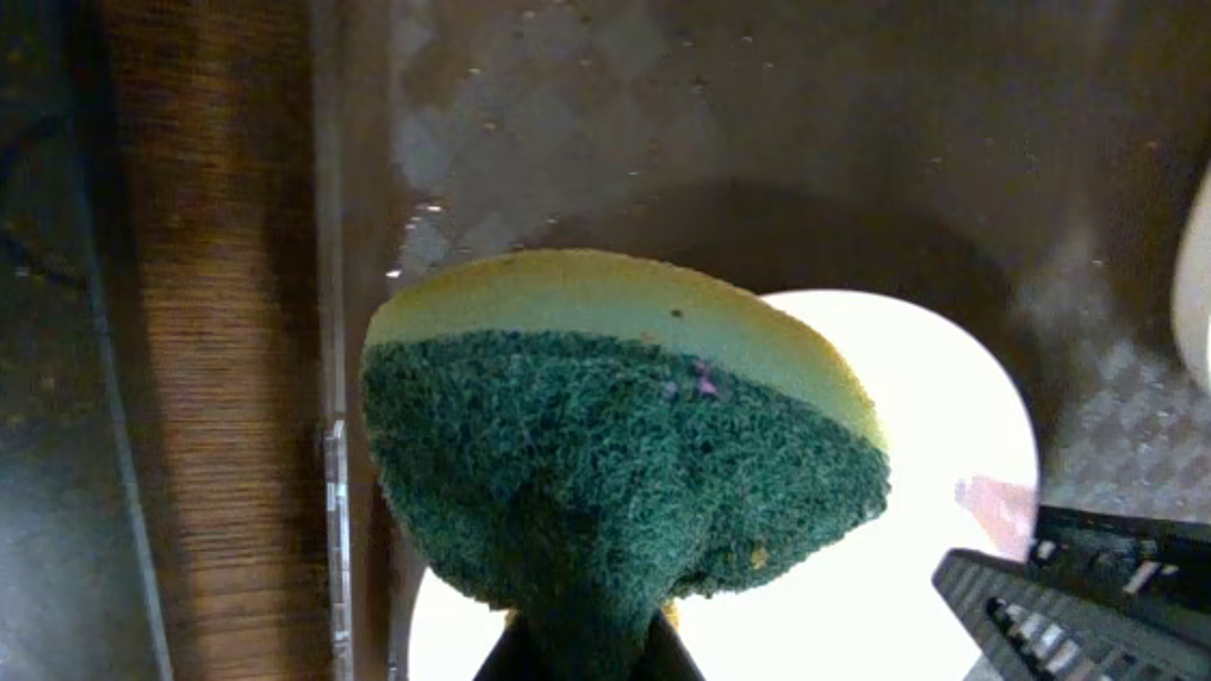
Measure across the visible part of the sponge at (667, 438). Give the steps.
Actual size: about 5.9 cm
Edge pixels: (442, 577), (827, 341)
Size in the image = sqrt((827 - 442)^2 + (577 - 341)^2) = 452 px
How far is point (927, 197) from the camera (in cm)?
18.3
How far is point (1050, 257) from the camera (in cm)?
20.2
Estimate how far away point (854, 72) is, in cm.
16.4
